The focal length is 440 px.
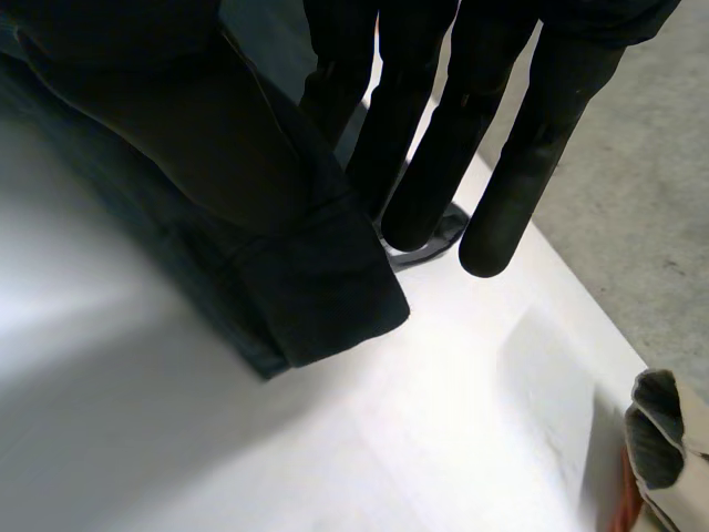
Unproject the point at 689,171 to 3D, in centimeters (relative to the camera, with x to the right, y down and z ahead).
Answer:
(43.4, -11.7, 55.3)

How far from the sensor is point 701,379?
596 mm

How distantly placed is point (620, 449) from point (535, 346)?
4.83 inches

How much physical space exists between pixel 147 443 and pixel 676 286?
672 mm

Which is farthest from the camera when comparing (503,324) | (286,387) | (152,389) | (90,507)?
(503,324)

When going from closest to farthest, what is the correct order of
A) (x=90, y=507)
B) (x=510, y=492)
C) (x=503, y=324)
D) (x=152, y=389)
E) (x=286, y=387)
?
(x=90, y=507)
(x=152, y=389)
(x=286, y=387)
(x=510, y=492)
(x=503, y=324)

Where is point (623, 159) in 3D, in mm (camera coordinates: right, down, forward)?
(372, -141, 590)

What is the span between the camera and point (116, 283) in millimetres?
191

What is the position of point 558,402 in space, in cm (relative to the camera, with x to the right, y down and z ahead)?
(18.1, 12.2, 37.8)

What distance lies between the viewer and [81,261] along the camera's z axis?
187mm

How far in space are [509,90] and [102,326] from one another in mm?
644

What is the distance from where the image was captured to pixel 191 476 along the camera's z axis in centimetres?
16.7

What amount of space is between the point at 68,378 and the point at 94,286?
0.135 feet

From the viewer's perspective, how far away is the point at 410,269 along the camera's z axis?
13.64 inches

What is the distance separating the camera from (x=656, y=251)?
0.59 metres

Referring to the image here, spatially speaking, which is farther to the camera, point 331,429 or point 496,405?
point 496,405

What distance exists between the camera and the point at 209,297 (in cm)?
20.9

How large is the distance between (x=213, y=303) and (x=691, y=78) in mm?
633

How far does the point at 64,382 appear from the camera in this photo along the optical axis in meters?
0.16

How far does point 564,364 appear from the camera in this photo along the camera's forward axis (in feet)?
1.42

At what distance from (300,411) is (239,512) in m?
0.05

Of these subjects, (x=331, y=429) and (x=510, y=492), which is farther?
(x=510, y=492)

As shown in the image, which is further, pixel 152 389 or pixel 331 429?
pixel 331 429
